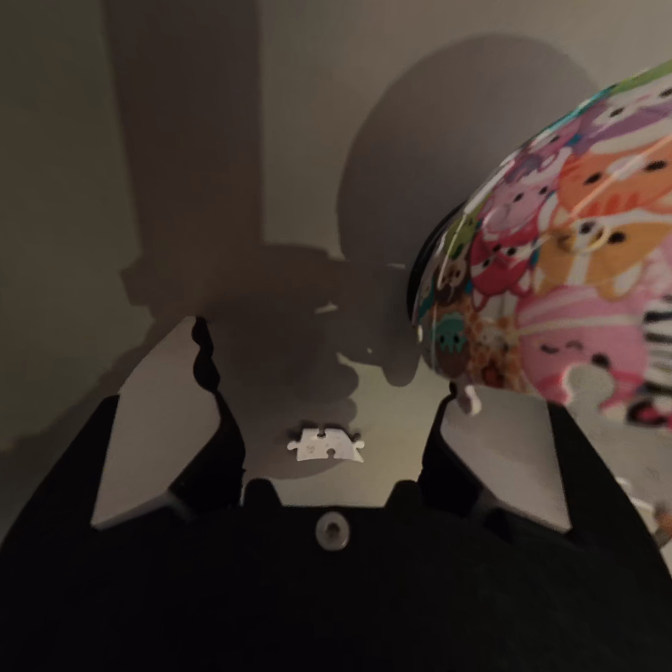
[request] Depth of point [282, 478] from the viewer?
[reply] 179 millimeters
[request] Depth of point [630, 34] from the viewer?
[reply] 108 millimeters
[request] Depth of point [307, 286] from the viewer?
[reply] 135 millimeters
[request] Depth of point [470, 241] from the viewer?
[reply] 65 millimeters
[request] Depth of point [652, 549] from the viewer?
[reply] 51 millimeters
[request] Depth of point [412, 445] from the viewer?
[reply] 179 millimeters
